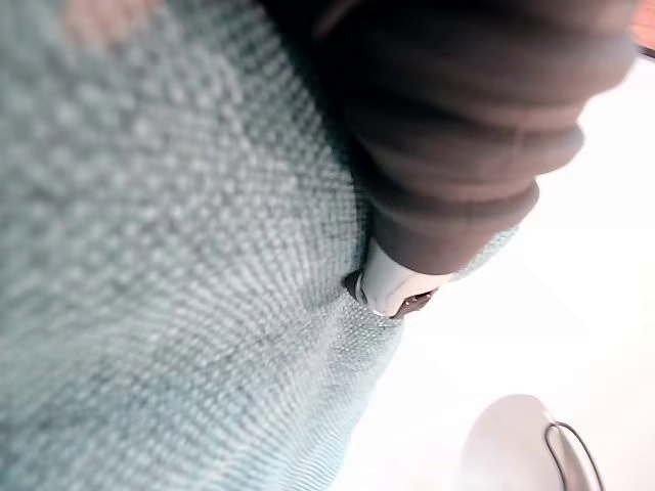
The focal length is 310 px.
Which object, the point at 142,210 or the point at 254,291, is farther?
the point at 254,291

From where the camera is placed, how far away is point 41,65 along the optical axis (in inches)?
1.51

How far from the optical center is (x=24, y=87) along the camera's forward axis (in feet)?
0.12

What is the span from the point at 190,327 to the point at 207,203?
28 mm

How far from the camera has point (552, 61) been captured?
0.05 m

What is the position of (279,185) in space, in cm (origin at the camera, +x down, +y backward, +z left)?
(-1.5, -6.6, 1.2)

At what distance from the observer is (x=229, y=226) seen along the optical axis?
63mm

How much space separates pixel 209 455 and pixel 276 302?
0.05 metres

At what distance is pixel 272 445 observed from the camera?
0.10 metres

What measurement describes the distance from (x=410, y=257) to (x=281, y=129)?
0.04 meters

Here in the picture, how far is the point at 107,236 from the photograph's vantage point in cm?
5.2

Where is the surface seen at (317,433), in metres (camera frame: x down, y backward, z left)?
(0.073, -0.127, 0.008)

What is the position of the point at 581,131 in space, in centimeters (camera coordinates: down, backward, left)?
(-2.5, -6.4, -5.1)

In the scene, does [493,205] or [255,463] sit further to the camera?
[255,463]

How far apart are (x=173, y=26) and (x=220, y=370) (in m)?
0.07

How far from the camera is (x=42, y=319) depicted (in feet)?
0.16

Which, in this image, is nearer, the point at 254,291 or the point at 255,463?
the point at 254,291

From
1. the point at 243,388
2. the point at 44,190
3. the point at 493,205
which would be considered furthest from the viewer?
the point at 243,388

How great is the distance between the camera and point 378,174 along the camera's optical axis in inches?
2.78

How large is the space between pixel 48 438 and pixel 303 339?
57mm

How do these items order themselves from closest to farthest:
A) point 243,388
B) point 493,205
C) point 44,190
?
point 44,190 < point 493,205 < point 243,388

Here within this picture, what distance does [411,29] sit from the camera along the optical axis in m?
0.05

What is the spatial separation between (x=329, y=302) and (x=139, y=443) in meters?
0.06
